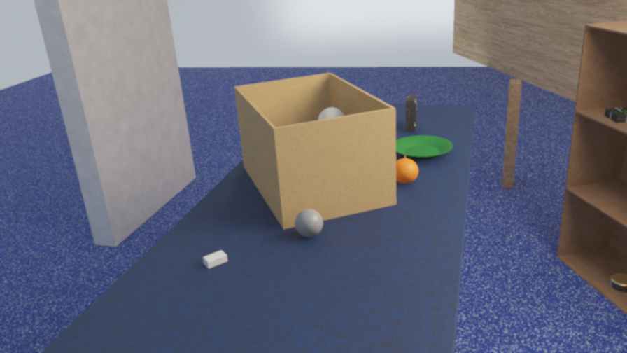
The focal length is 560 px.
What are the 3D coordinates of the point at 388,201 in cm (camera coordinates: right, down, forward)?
(16.5, 5.4, 123.4)

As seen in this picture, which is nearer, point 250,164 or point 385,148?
point 385,148

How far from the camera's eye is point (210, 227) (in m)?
1.201

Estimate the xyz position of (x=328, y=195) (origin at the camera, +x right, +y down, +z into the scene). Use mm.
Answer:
(32, 39, 1178)

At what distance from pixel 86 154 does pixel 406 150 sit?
1.601 metres

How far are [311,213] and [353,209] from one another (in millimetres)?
136

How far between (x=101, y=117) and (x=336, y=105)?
146.9cm

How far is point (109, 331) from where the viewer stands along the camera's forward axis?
0.896 metres

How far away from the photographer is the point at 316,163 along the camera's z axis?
114.3 cm

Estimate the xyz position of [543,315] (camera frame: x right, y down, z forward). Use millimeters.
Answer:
(825, 499, 2020)

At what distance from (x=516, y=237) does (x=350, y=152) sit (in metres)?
1.633

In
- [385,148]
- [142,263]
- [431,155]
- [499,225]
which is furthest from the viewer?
[499,225]

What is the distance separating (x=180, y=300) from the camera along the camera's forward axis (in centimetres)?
96.1

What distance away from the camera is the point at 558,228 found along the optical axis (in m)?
2.576

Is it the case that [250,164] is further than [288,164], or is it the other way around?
[250,164]

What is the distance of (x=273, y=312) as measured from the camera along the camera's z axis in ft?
2.997

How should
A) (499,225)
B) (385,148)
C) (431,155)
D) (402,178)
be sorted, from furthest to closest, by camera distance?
(499,225) → (431,155) → (402,178) → (385,148)

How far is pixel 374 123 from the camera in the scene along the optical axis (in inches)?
45.42

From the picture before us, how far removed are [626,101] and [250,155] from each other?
1.559 meters

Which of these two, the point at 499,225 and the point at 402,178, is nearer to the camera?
the point at 402,178

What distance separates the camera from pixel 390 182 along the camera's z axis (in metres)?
1.218

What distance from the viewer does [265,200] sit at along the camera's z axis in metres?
1.302

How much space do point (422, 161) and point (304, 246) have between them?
0.500 m
